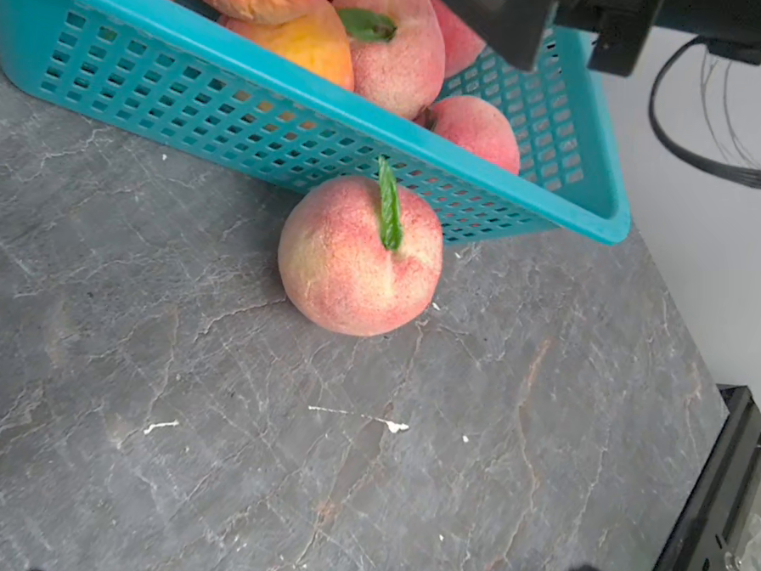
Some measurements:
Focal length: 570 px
Question: For the teal basket at pixel 99,46, the stationary target, which direction must the red peach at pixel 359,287 be moved horizontally in the image?
Answer: Left

Question: Compared to the green leaf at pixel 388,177, does the teal basket at pixel 99,46 lie to the left or the right in this wrist-camera image?
Answer: Left

Question: Compared to the green leaf, which way vertically is the teal basket at pixel 99,46 in the image, down or up?
Answer: Up

Question: Would the red peach be narrow enough to fit between fingers spread 40 millimeters apart? (Y/N)
Answer: N

Question: Image-space vertical direction of the teal basket at pixel 99,46 relative to the red peach: up or down?
Answer: Up

